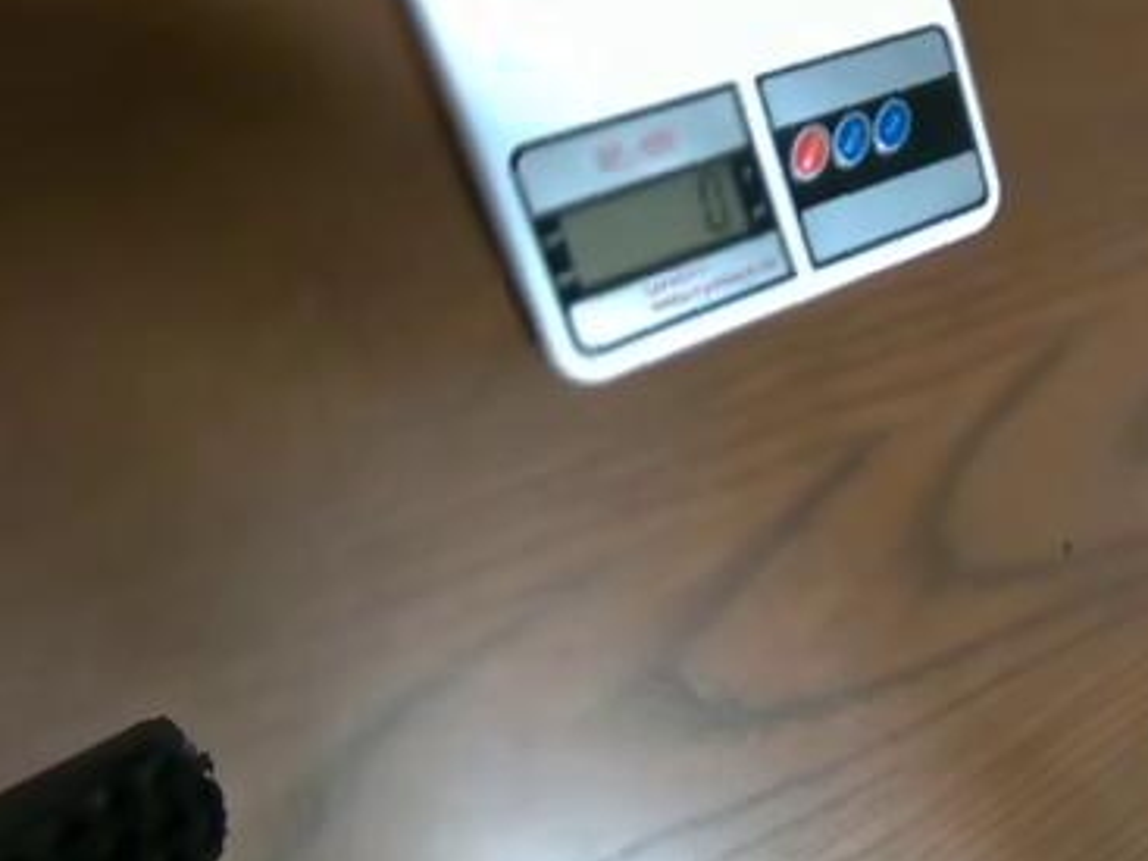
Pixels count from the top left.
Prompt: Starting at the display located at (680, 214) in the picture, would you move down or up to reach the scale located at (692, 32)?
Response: Up

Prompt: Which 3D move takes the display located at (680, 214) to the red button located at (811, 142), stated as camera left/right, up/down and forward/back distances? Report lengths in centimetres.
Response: Right 3.7 centimetres, up 2.3 centimetres and forward 1.4 centimetres

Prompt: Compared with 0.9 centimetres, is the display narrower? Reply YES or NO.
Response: NO

